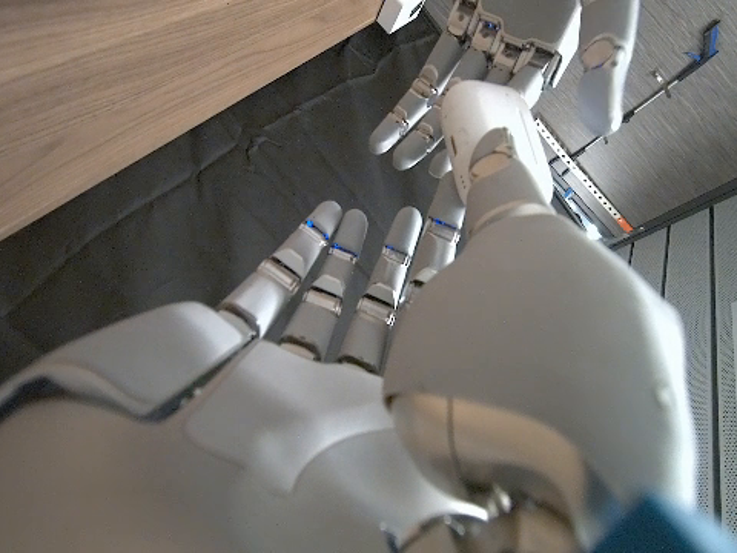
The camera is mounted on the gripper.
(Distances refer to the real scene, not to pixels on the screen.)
Query: how far is it point x=343, y=254 to point x=551, y=145
Result: 205.1 cm.
Query: need distance point x=376, y=43 to point x=211, y=142
Result: 52.6 cm.
Query: Could you estimate how far point x=551, y=145 is from the camera?
Result: 182.2 cm.
Query: Along the viewing direction, how far away is point x=343, y=254?
Result: 15.1 cm.
Query: Is point x=662, y=99 less than 90 cm out from the lens? Return a boolean.
Result: False
Query: How much further from the lens than point x=264, y=211 is point x=376, y=43?
Result: 29.4 cm.
Query: depth check: point x=570, y=128 vs point x=211, y=142, which is farther
Result: Point x=570, y=128.
